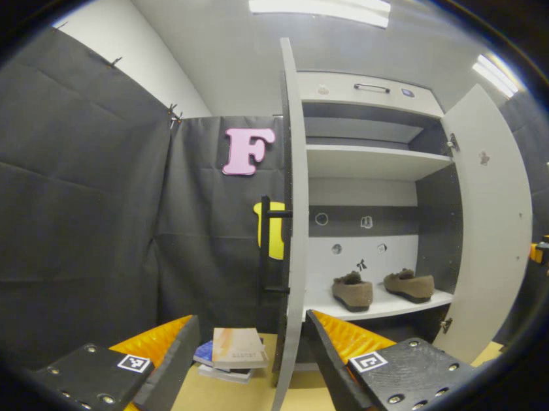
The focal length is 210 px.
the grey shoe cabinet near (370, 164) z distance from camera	596 millimetres
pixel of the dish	not in frame
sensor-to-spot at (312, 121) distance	657 millimetres
